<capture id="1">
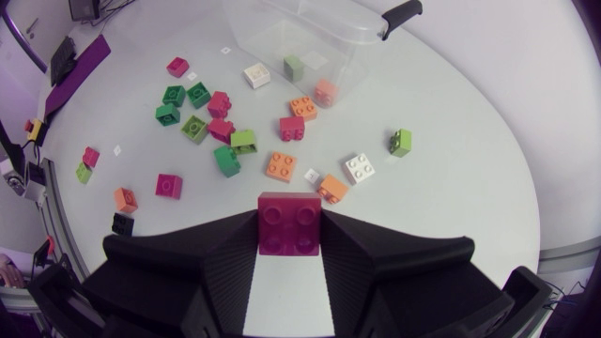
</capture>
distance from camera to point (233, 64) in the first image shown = 35 cm.
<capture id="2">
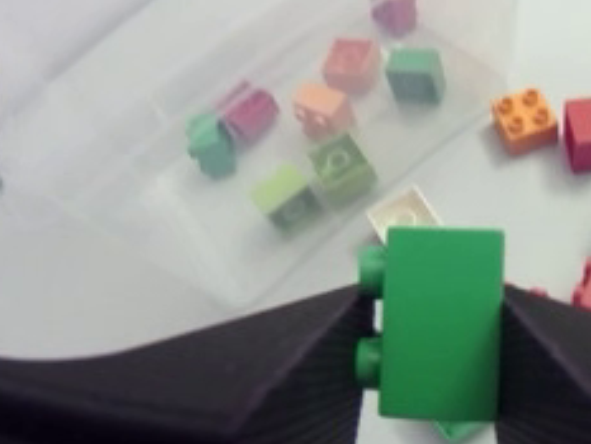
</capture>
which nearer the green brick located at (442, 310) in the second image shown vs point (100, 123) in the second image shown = The green brick located at (442, 310) in the second image shown.
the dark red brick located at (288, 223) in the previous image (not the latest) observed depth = 10 cm.
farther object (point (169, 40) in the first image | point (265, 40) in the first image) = Point (169, 40) in the first image.
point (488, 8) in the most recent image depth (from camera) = 27 cm.
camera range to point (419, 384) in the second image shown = 9 cm.
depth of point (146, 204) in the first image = 27 cm.
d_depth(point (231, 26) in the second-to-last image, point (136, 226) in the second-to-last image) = 7 cm.
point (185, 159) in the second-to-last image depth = 29 cm.
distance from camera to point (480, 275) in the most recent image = 9 cm.
